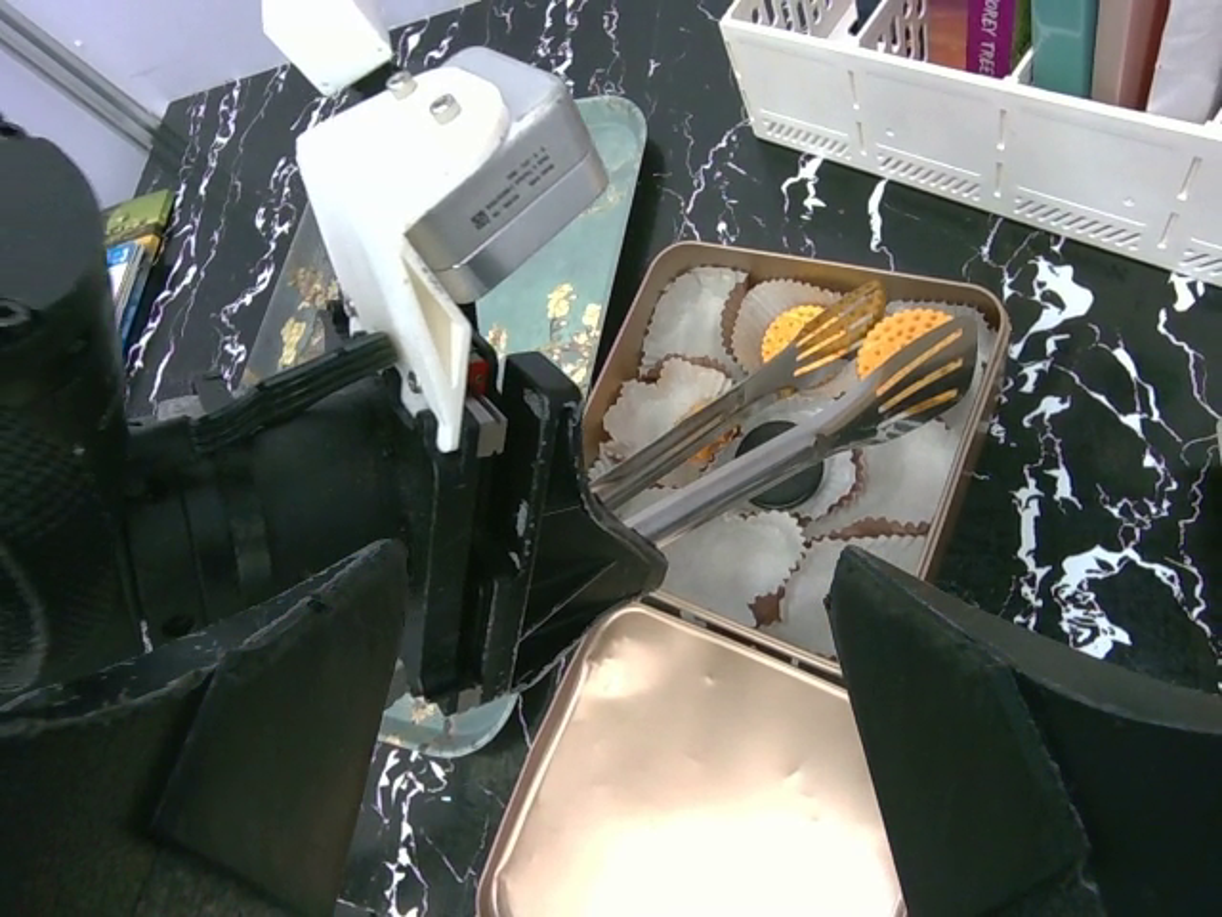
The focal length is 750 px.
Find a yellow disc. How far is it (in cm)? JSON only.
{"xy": [905, 325], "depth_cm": 33.0}
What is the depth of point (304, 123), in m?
0.700
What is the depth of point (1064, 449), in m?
0.349
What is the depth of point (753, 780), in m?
0.355
